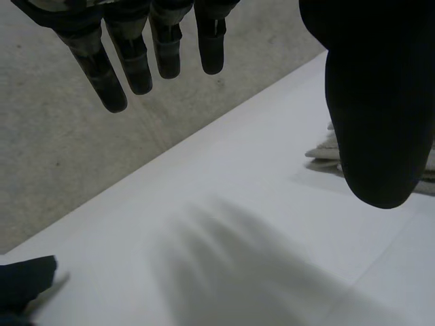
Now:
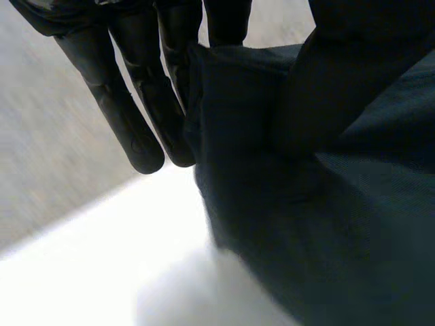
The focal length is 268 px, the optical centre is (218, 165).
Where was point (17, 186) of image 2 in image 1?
[9, 192]
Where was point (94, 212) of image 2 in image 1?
[81, 212]
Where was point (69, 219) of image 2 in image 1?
[61, 219]
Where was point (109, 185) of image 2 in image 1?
[96, 185]
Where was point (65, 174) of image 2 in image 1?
[53, 177]
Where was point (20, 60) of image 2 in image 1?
out of view
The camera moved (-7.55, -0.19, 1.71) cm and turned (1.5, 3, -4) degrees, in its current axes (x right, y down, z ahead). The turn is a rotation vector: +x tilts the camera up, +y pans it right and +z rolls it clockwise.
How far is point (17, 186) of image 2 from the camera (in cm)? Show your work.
Same point in image 1: (9, 192)
Lens distortion: small
Without the rotation = (9, 192) rotated by (-1.5, -3, 4) degrees = (-17, 185)
Disparity in x = -17 - 17 = -34 px
Pixels from centre = -17 - 218 = -235 px
Depth = (focal length * move right - pixels from centre * move ahead) / disparity = (268 * (-7.55) - (-235) * 1.71) / (-34) = (-2023.4 - (-401.85)) / (-34) = -1621.55 / (-34) = 47.7 cm
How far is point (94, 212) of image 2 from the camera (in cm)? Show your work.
Same point in image 1: (81, 212)
Lens distortion: small
Without the rotation = (81, 212) rotated by (-1.5, -3, 4) degrees = (59, 210)
Disparity in x = 59 - 94 = -35 px
Pixels from centre = 59 - 218 = -159 px
Depth = (focal length * move right - pixels from centre * move ahead) / disparity = (268 * (-7.55) - (-159) * 1.71) / (-35) = (-2023.4 - (-271.89)) / (-35) = -1751.51 / (-35) = 50.0 cm
